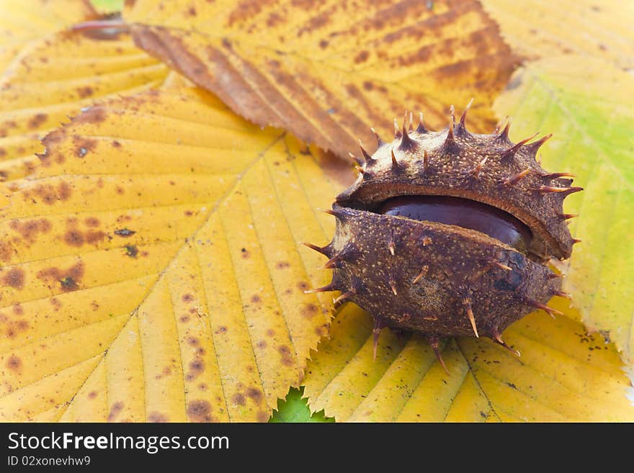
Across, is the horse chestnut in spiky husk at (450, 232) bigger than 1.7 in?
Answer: yes
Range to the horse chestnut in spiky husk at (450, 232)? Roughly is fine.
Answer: The horse chestnut in spiky husk at (450, 232) sits about 18 cm away.
